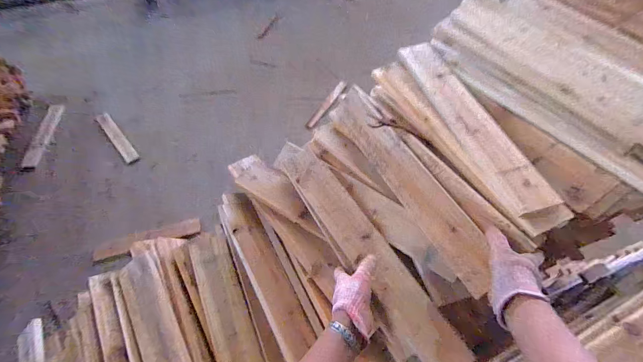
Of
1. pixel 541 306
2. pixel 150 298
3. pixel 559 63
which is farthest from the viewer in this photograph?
pixel 150 298

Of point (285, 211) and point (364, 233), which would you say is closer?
point (364, 233)

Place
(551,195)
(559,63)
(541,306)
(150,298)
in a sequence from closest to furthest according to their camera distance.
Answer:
(541,306)
(551,195)
(559,63)
(150,298)

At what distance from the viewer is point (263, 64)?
2479mm

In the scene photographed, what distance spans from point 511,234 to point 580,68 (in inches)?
13.86

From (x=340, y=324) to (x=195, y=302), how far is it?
376 millimetres

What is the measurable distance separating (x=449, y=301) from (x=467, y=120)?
37.3cm

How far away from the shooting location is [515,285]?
0.40 meters

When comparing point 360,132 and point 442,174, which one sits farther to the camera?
point 360,132

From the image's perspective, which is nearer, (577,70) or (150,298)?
(577,70)

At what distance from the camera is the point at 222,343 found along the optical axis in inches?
23.51

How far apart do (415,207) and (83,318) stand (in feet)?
2.64

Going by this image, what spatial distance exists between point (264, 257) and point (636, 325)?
0.63 meters

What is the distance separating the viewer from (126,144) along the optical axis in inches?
80.71

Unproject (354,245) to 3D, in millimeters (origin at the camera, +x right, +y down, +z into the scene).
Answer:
(69, 135, 607)

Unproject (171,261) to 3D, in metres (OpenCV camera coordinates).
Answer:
(-0.365, 0.195, 0.702)

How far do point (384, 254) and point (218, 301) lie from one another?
0.38 m

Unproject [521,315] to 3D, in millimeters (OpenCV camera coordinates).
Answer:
(258, 173, 371)

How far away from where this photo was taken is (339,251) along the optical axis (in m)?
0.61

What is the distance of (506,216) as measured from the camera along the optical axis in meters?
0.52

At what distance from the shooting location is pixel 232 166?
0.75 metres

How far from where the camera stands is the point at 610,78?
1.740ft

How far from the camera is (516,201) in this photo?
1.671 feet
